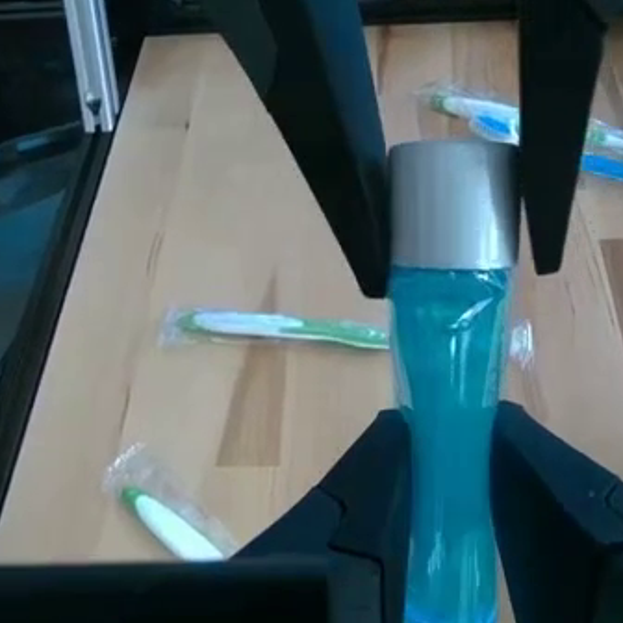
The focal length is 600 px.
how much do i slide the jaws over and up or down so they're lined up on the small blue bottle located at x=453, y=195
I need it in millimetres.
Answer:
2 mm to the left, then 42 mm up
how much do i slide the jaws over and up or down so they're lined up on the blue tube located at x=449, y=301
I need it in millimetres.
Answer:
3 mm to the left, then 27 mm up
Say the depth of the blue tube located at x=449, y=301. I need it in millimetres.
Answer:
roughly 93 mm
